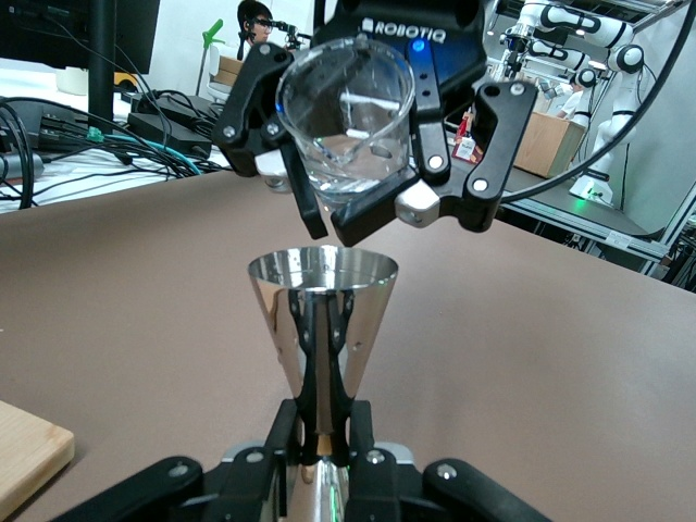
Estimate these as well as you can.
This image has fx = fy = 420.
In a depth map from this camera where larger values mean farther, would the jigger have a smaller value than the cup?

yes

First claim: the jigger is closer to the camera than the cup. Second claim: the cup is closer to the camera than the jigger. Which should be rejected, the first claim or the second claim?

the second claim

